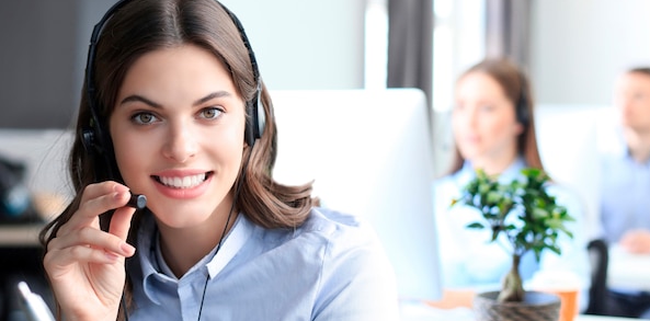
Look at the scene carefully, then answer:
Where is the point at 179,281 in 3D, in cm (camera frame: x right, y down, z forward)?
(-20, 17, 119)

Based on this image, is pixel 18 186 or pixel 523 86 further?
pixel 18 186

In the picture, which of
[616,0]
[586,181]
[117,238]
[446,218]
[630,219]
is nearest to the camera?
[117,238]

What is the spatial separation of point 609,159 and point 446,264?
1.77 m

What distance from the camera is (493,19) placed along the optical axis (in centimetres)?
522

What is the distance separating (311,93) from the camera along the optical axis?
54.6 inches

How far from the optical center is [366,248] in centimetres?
119

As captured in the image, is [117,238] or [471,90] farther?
[471,90]

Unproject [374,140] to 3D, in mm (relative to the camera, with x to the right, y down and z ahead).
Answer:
(81, -32, 1410)

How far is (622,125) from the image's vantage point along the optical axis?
3646 millimetres

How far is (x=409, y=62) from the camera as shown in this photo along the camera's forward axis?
13.3 ft

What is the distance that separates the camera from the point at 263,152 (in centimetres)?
126

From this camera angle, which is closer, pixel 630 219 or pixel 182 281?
pixel 182 281

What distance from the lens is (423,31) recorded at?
4.13m

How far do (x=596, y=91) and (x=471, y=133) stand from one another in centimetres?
315

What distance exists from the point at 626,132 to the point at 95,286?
3008mm

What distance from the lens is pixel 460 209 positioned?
246 cm

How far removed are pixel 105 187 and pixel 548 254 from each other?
5.27 ft

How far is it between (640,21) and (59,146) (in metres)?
4.70

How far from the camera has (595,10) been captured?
5521 mm

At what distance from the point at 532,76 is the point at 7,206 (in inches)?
143

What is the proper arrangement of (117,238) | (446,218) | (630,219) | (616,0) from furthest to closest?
1. (616,0)
2. (630,219)
3. (446,218)
4. (117,238)

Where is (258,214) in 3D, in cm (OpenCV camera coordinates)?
(-10, 8, 124)
